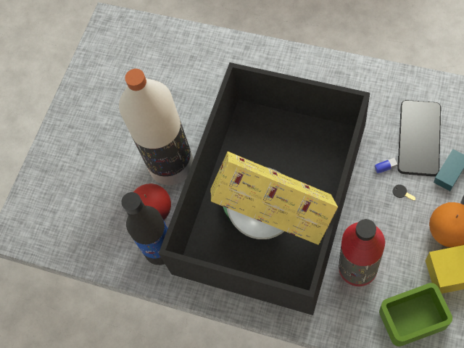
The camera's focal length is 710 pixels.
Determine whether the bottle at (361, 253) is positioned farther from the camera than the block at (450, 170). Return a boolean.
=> false
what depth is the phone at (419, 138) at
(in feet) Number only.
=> 4.3
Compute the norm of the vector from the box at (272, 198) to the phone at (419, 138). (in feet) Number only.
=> 1.2
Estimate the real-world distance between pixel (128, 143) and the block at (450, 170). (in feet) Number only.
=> 2.0
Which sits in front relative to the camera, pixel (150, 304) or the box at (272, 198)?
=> box at (272, 198)
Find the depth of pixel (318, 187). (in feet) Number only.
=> 4.3
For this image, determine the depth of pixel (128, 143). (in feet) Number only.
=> 4.5
